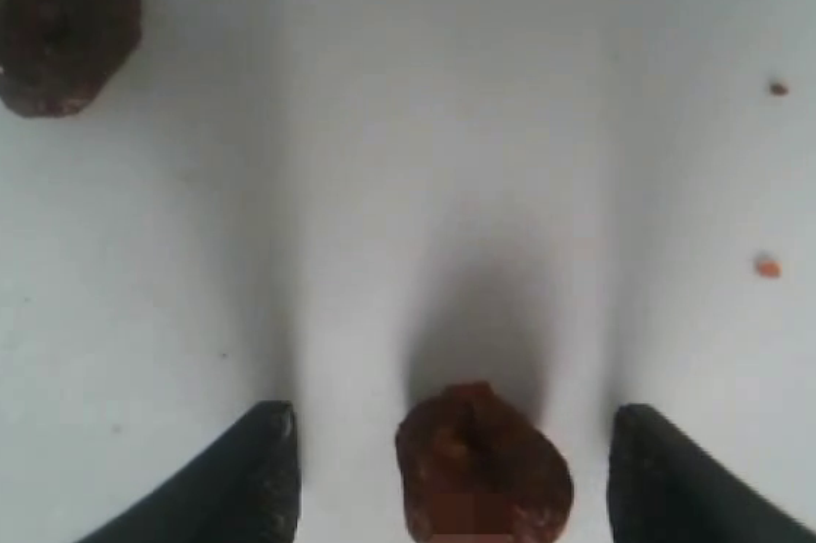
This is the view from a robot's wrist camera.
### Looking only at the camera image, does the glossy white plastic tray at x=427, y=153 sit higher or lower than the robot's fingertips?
higher

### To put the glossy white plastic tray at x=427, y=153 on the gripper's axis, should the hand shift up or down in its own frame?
up

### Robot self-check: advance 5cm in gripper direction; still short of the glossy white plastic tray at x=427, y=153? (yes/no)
no

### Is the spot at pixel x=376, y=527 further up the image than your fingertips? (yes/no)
no

